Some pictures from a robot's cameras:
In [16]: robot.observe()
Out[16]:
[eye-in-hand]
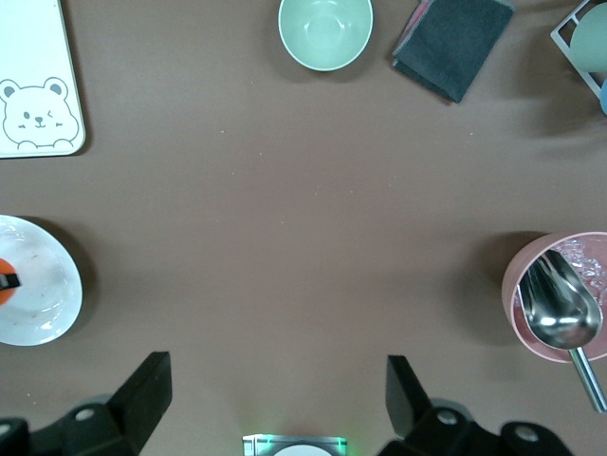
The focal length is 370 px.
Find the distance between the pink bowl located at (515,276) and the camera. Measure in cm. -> 52.3
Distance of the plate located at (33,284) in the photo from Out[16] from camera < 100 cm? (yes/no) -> Yes
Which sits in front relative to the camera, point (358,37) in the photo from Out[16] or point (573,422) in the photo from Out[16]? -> point (358,37) in the photo from Out[16]
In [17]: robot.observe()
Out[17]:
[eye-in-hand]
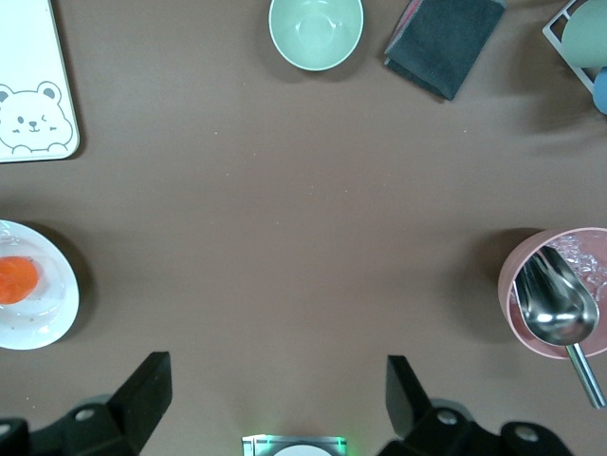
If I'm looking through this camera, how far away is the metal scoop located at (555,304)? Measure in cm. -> 53.4
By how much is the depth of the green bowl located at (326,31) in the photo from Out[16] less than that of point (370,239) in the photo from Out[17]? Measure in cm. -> 7.9
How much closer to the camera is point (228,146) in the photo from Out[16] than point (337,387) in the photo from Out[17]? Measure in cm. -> 10.0
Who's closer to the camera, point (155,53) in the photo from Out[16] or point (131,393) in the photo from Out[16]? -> point (131,393) in the photo from Out[16]
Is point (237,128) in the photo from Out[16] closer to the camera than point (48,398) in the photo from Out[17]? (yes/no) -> Yes
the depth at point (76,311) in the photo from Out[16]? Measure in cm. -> 60.3
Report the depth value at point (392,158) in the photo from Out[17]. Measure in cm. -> 55.9
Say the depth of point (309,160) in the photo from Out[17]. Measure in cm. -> 56.2
